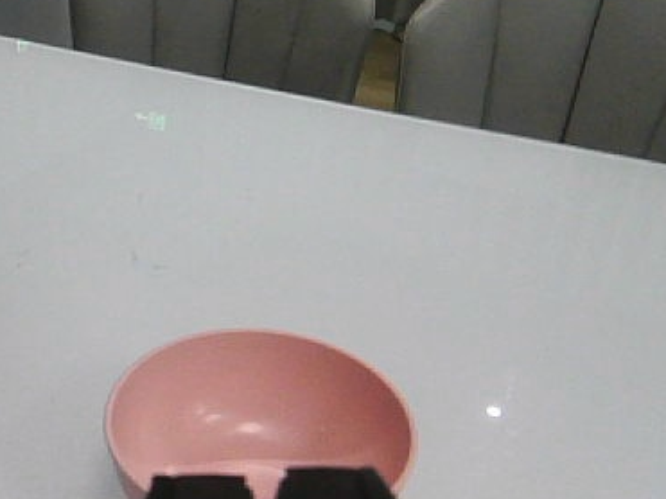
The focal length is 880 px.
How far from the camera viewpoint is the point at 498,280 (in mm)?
636

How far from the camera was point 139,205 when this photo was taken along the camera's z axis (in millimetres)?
673

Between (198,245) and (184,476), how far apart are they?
0.528 m

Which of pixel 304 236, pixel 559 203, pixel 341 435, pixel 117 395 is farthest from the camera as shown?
pixel 559 203

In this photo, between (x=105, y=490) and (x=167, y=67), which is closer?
(x=105, y=490)

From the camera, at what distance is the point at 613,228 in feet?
2.407

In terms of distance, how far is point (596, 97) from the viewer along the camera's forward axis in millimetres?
1284

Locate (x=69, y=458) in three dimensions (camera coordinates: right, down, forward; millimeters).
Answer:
(-131, 104, 425)

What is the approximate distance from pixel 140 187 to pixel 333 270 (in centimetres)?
18.5

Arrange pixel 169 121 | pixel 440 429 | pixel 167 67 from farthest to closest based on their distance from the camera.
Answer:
pixel 167 67 → pixel 169 121 → pixel 440 429

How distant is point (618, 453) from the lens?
1.588ft

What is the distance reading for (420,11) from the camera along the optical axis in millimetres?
1232

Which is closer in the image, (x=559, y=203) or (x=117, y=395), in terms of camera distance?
(x=117, y=395)

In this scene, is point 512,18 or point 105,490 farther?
point 512,18

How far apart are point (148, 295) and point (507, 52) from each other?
860 millimetres

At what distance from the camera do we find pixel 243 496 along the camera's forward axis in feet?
0.350

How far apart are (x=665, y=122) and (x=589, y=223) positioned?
1.874ft

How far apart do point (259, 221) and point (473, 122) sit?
27.36 inches

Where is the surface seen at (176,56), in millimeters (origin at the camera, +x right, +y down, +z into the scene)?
(-251, -309, 1417)

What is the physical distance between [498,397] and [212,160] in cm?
36.0

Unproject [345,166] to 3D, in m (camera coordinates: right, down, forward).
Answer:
(0.011, -0.074, 0.787)

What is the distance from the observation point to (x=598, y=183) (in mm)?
814

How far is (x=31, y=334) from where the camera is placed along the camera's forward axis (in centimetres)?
50.8
